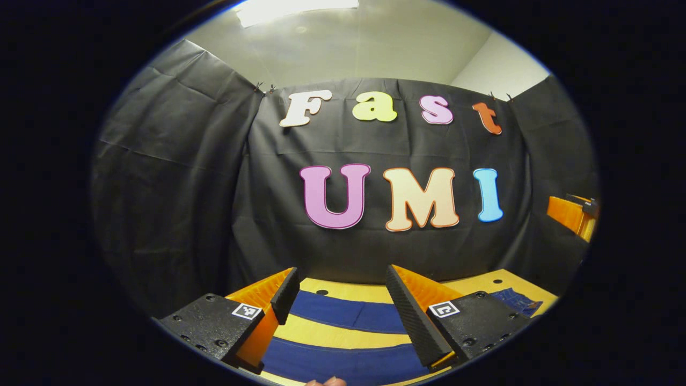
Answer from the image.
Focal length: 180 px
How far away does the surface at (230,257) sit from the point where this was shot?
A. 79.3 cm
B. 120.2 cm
A
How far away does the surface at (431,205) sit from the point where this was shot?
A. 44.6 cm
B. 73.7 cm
B
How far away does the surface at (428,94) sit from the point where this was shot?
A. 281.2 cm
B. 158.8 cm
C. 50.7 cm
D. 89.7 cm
D
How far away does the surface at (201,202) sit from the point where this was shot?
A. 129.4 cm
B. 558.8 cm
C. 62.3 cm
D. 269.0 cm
C
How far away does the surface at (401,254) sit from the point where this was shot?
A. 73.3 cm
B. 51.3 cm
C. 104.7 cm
A
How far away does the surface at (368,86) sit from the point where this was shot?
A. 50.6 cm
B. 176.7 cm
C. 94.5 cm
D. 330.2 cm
C
